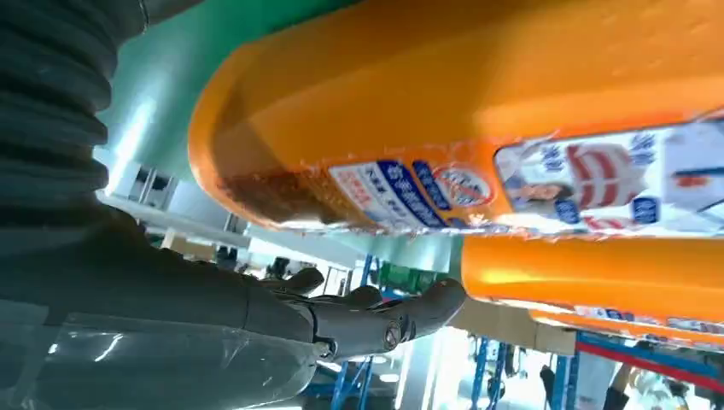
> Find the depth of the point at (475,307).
I'd say 730 mm.
